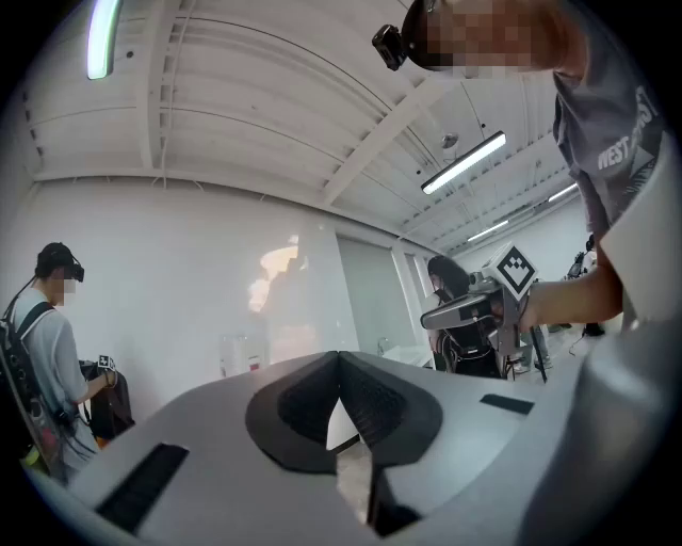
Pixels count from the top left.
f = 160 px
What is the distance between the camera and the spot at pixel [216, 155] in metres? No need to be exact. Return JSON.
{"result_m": 1.0}
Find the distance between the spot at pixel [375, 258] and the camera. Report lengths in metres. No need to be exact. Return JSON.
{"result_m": 2.4}
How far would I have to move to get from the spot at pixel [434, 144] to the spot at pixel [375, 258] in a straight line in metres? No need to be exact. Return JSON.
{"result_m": 1.6}
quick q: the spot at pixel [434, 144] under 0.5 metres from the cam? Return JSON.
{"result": false}
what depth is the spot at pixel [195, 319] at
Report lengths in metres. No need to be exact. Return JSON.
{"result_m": 0.8}
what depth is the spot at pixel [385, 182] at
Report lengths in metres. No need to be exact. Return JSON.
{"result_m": 1.7}
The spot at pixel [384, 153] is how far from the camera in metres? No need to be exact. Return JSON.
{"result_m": 1.3}
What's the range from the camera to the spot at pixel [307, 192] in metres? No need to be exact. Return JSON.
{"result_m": 1.6}
